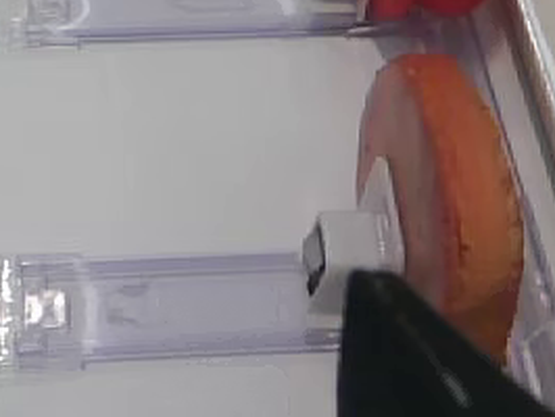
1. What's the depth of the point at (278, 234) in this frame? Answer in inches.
13.8 in
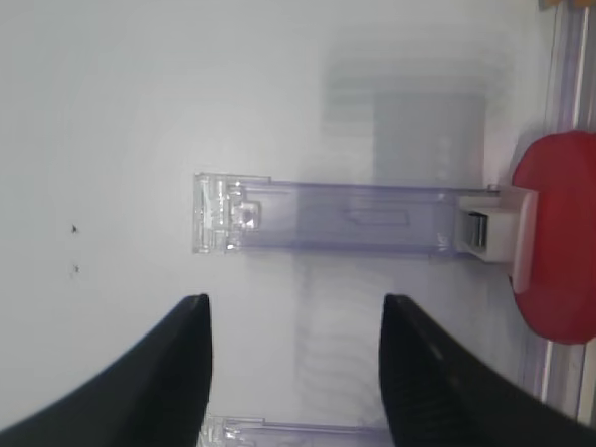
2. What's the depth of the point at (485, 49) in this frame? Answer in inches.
8.9 in
